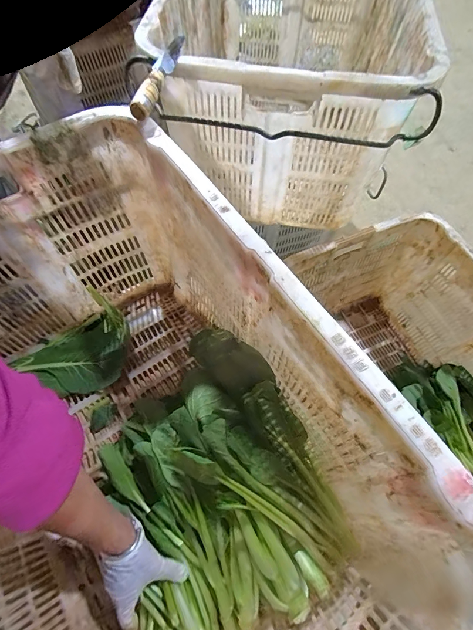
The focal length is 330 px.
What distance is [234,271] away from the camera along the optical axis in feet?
1.297

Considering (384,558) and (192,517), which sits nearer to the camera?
(384,558)

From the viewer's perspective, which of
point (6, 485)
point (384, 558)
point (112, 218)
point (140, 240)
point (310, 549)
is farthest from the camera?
point (140, 240)

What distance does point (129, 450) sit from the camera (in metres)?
0.521

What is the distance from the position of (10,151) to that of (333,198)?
573 mm

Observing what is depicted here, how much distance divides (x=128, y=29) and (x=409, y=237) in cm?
98.5

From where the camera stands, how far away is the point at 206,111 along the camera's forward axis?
0.557 metres

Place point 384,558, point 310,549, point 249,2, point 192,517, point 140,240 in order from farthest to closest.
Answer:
point 249,2
point 140,240
point 192,517
point 310,549
point 384,558

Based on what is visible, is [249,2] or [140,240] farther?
[249,2]

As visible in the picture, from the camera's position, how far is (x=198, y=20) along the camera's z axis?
2.416 feet

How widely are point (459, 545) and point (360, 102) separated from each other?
573 millimetres

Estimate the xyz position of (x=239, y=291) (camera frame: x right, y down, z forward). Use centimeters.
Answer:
(0.4, -3.0, 41.8)

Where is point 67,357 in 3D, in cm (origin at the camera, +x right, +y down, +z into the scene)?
(-32.8, 8.2, 63.3)

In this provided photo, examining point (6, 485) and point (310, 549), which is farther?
point (310, 549)

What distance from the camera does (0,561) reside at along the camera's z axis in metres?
0.417

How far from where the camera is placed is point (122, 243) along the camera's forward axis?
608mm

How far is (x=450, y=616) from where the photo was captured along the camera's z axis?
257 mm

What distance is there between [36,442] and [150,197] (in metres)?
0.397

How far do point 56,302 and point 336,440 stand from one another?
536mm

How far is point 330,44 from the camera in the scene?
0.974 meters

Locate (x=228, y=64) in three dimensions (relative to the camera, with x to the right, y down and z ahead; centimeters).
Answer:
(-1.2, -37.0, 48.4)

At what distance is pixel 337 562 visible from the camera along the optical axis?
0.418m

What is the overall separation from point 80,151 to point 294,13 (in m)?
0.883
